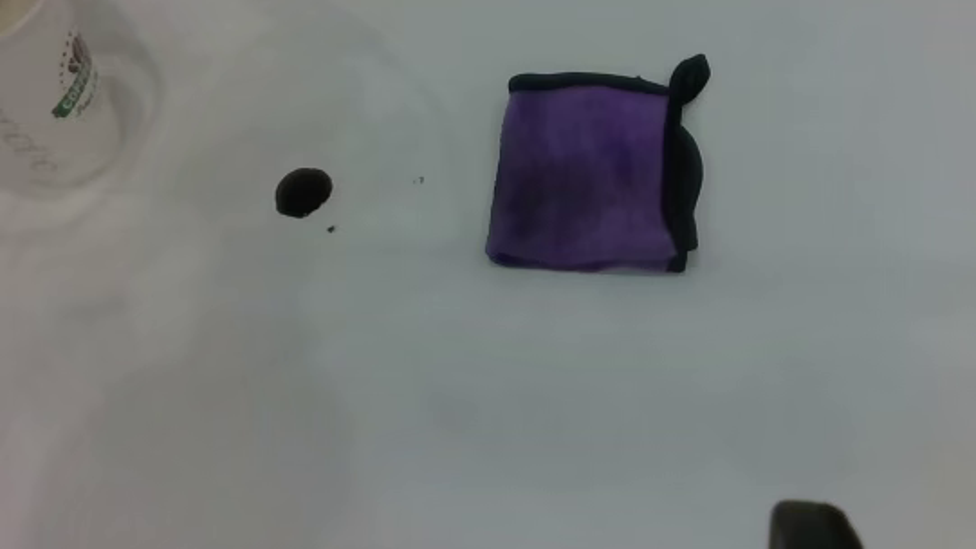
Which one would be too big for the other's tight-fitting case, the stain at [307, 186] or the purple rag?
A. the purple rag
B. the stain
A. the purple rag
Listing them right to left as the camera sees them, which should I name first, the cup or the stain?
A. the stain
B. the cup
A. the stain
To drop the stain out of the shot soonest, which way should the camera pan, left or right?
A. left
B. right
B. right
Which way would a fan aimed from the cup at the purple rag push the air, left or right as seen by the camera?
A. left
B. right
B. right
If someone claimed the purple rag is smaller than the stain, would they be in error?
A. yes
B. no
A. yes
